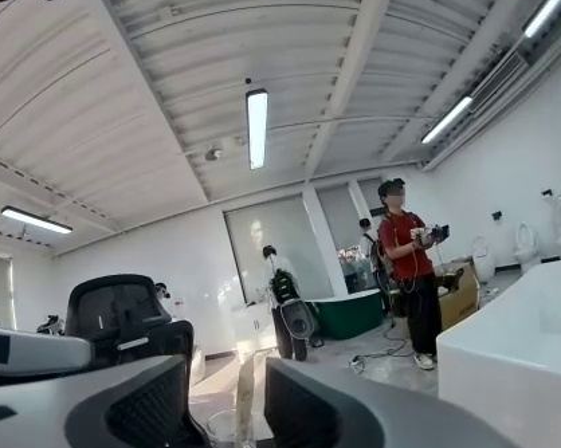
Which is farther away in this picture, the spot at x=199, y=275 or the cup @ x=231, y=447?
The more distant is the spot at x=199, y=275.
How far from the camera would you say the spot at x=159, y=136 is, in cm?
195.8 cm, roughly.
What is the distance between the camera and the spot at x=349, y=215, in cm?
408.6 cm.
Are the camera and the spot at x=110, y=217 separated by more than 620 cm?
No
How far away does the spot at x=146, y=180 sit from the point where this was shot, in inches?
Somewhere near 98.7 in.
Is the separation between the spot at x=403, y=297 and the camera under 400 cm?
Yes
